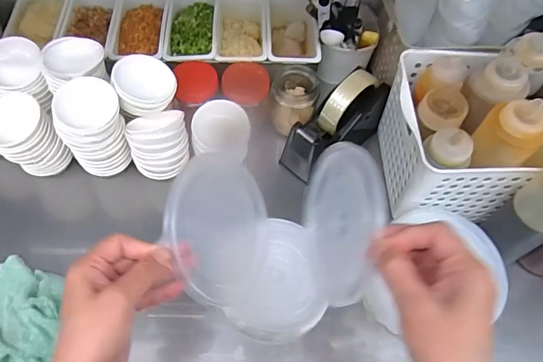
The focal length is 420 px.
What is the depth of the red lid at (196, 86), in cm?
55.7
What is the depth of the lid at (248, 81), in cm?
56.8
